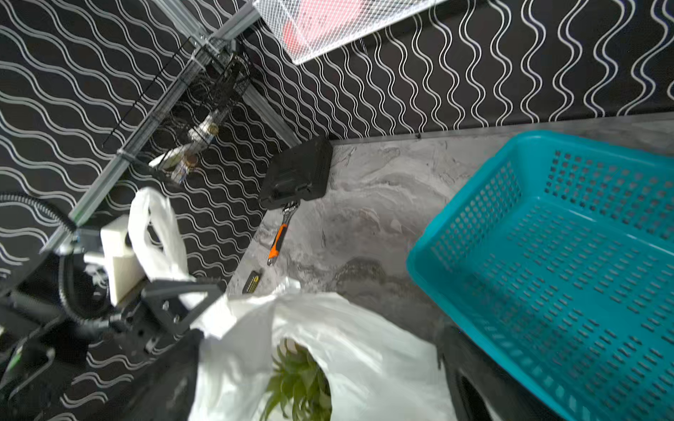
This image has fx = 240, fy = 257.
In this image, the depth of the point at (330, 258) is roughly 0.57 metres.
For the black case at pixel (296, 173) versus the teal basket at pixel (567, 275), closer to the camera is the teal basket.
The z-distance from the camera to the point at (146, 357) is 0.25 metres.
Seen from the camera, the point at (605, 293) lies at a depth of 0.32 metres.
